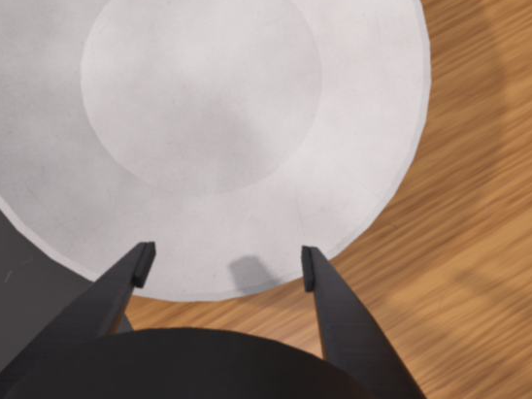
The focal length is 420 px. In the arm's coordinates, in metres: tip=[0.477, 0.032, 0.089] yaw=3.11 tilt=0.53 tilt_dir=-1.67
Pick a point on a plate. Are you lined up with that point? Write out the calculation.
Plate: pixel (190, 87)
Going straight down, the gripper lands at: (230, 242)
Gap right in the image ≈ -0.020 m
Gap up in the image ≈ 0.066 m
Image right, in the arm's axes = (cos(yaw), sin(yaw)) = (cos(3.11), sin(3.11)) = (-1.000, 0.032)
Image up, in the arm's axes = (-sin(yaw), cos(yaw)) = (-0.032, -1.000)
Move = gap right × image right + gap up × image up = -0.020 × (-1.000, 0.032) + 0.066 × (-0.032, -1.000) = (0.018, -0.067) m
New position = tip + move = (0.477, 0.032) + (0.018, -0.067) = (0.495, -0.035) m
Length of the move = √(0.018² + (-0.067)²) = 0.069 m
Lined up (within 0.02 m)? 0.069 ≥ 0.02, so no
